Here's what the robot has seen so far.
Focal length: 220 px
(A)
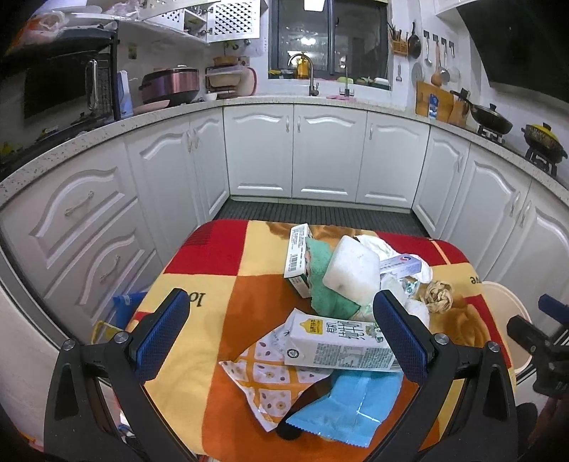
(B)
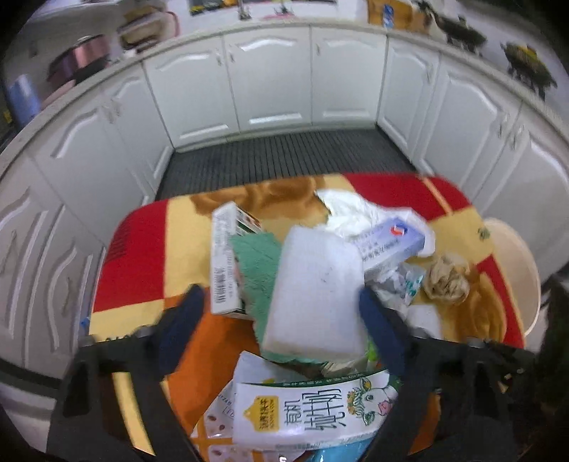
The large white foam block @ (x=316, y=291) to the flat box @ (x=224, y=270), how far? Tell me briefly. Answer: Close to 84 millimeters.
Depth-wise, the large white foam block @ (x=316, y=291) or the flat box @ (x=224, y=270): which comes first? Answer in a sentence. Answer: The large white foam block is nearer the lens.
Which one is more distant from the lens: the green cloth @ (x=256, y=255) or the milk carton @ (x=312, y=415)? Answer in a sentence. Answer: The green cloth is farther.
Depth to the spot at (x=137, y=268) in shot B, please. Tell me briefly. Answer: Close to 234 millimeters.
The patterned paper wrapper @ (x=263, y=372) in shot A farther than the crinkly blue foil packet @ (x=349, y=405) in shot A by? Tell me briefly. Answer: By about 37 millimeters.
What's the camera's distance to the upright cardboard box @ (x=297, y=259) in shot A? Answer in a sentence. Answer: The camera is 286 millimeters from the upright cardboard box @ (x=297, y=259) in shot A.
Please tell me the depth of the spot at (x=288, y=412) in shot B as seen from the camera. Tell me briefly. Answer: 100 millimeters or so.
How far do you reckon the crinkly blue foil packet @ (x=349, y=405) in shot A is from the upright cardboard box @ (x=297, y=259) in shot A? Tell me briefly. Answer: roughly 191 millimeters
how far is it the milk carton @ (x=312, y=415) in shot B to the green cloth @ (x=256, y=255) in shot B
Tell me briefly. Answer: Approximately 123 millimeters.
